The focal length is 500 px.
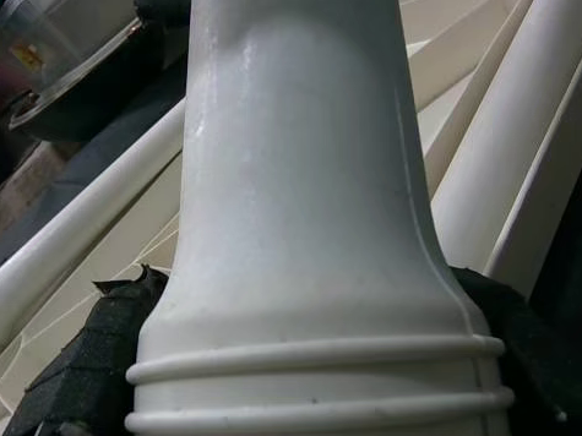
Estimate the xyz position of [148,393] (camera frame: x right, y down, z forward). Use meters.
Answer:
(-0.018, 0.022, 0.060)

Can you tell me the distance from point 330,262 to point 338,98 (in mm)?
23

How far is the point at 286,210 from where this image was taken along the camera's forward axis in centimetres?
6.4

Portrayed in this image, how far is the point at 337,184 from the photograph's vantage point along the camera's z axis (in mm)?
66

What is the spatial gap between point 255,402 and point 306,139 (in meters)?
0.03

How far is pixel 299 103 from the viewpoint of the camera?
0.227ft

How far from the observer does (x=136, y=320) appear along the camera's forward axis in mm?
73

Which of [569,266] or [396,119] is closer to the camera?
[396,119]

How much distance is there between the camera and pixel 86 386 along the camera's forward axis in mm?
61

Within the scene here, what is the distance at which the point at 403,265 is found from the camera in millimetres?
64

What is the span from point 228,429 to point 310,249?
23 millimetres

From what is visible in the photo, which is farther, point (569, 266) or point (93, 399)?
point (569, 266)

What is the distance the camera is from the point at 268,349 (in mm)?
55

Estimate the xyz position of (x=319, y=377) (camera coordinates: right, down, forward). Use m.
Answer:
(0.003, 0.018, 0.055)

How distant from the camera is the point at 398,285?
2.41 inches

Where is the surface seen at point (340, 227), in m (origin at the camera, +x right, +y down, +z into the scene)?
(0.006, 0.001, 0.064)

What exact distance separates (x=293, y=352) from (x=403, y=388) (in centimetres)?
1.3

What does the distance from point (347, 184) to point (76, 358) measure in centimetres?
4.2

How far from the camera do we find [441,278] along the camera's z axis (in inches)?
2.58
